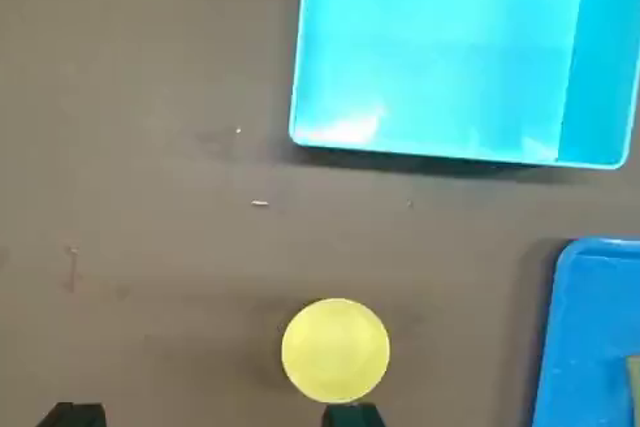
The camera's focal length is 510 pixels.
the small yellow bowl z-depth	57.9 cm
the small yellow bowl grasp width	11.9 cm
